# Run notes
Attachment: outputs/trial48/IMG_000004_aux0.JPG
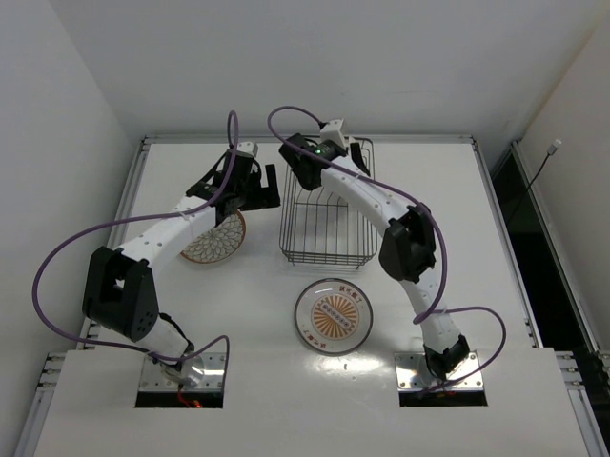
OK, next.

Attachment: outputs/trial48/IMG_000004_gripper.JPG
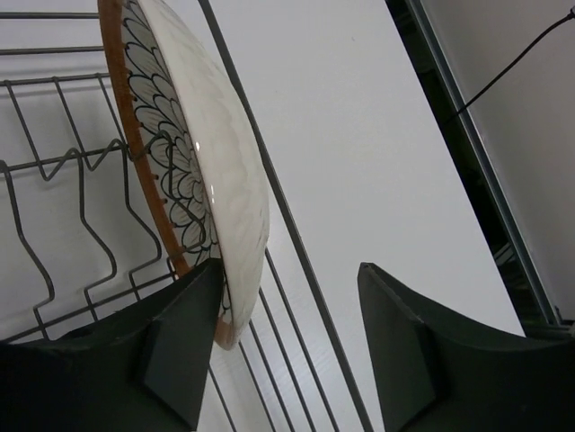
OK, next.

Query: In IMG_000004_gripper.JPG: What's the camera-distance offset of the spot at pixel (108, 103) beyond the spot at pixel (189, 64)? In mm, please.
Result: 181 mm
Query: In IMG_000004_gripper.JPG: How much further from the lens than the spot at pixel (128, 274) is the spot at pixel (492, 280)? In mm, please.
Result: 250 mm
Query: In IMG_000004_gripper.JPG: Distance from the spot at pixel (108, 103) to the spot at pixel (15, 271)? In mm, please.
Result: 150 mm
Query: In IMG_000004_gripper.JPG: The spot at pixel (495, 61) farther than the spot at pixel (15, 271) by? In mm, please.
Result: 395 mm
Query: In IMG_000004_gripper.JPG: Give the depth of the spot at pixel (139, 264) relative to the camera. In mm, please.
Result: 289 mm
